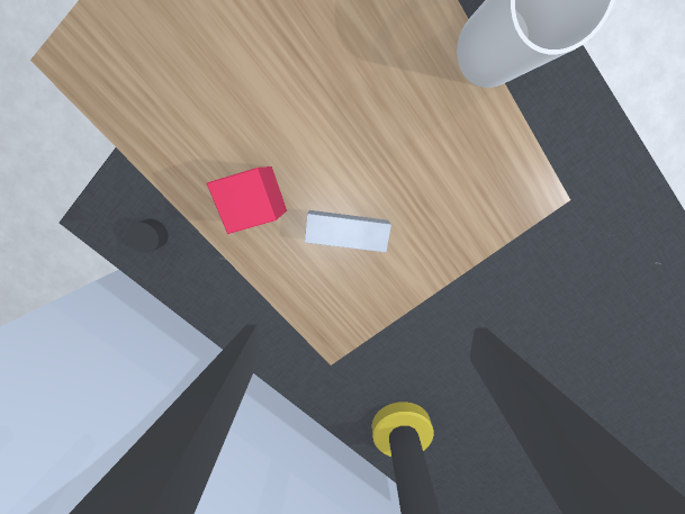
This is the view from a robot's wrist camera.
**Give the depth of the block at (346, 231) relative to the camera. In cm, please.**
32.9 cm

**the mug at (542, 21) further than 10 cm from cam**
yes

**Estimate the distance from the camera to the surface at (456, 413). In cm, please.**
44.4 cm

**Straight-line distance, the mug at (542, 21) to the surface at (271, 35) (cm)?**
25.9 cm

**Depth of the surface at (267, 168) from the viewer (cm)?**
30.8 cm

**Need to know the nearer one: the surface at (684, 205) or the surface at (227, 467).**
the surface at (227, 467)

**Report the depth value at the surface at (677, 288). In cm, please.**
38.0 cm

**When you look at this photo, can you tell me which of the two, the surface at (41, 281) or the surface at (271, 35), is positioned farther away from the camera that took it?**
the surface at (41, 281)

